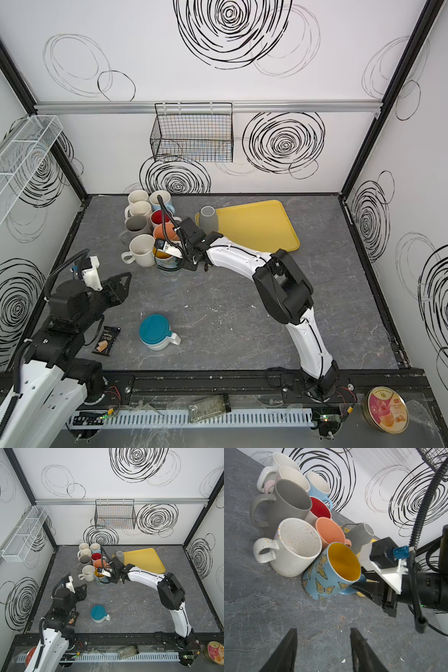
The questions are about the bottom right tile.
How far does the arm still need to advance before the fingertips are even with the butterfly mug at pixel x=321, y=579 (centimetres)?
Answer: Around 14.3 centimetres forward.
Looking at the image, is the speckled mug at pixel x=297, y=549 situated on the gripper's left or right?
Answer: Going by the photo, left.
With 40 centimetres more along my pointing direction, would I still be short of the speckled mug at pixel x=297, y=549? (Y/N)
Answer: N.
